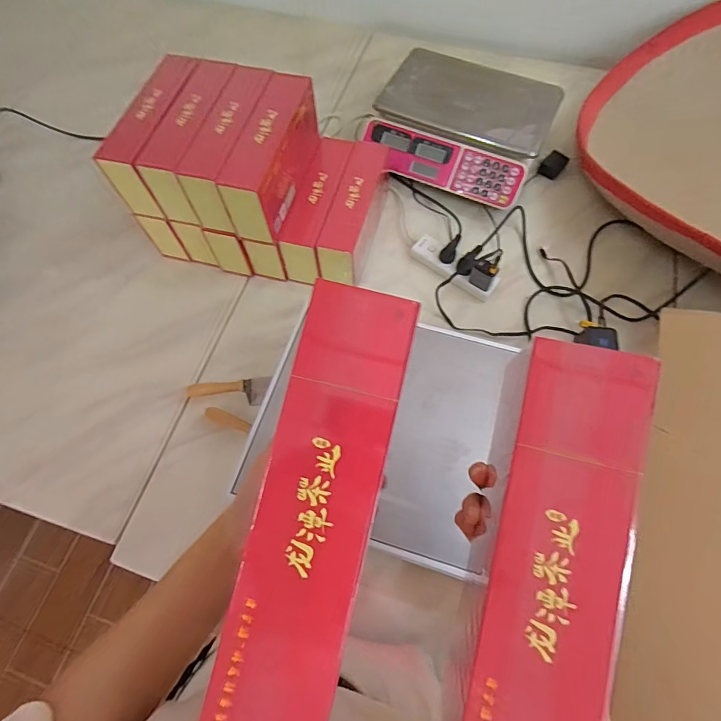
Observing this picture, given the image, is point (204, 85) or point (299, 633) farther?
point (204, 85)

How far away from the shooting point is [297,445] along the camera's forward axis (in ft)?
0.80

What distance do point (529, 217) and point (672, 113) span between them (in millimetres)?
560

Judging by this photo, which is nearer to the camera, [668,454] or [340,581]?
[340,581]

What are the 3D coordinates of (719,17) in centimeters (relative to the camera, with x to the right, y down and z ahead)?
(77.8, -74.3, 90.8)

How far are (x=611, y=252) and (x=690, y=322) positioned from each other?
356 millimetres

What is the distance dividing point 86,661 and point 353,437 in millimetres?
277

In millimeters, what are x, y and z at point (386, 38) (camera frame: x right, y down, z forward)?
(71, -872, 1132)

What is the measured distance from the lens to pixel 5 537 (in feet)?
4.27

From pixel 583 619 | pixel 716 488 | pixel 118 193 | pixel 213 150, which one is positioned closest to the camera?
pixel 583 619

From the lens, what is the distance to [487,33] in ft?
4.45

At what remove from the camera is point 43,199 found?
1.06m

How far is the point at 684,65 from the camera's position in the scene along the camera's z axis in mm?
977

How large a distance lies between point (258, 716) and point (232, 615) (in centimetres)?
5.1

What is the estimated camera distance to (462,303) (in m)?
0.79

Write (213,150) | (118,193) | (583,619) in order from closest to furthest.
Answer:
(583,619) < (213,150) < (118,193)

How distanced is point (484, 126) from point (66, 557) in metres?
1.65

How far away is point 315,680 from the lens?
0.23 meters

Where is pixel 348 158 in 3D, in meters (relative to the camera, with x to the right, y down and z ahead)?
(-0.023, -0.384, 0.793)

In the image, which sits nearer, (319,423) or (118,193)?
(319,423)

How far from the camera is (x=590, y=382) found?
0.23 m

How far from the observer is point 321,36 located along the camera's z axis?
1.21 meters

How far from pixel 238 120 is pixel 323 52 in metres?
0.78
